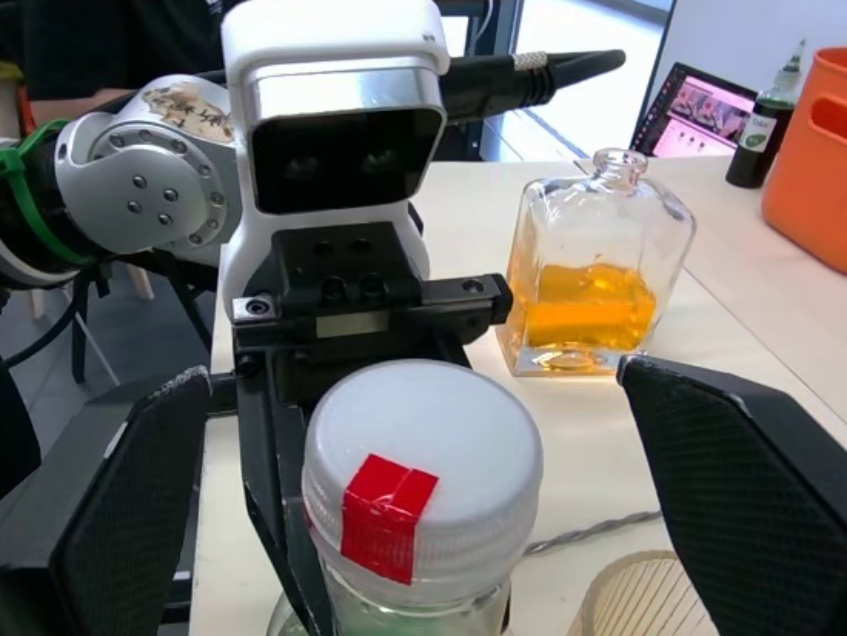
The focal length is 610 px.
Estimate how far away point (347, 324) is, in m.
0.156
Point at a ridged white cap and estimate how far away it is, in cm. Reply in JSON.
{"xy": [421, 473], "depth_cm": 8.1}
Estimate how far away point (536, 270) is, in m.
0.370
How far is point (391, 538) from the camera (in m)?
0.078
